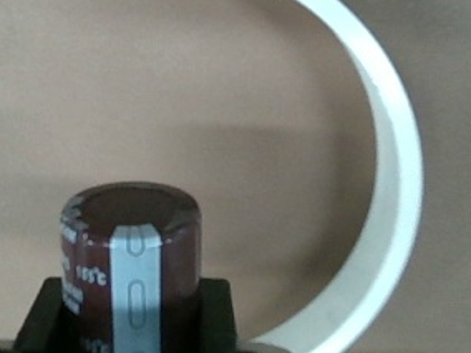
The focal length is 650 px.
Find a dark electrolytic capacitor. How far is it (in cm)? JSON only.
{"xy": [130, 232], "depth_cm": 12.6}
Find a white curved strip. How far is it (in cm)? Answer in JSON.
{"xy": [344, 310], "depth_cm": 21.8}
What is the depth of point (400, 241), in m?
0.205
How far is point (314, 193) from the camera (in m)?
0.226
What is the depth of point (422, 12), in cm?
21.0
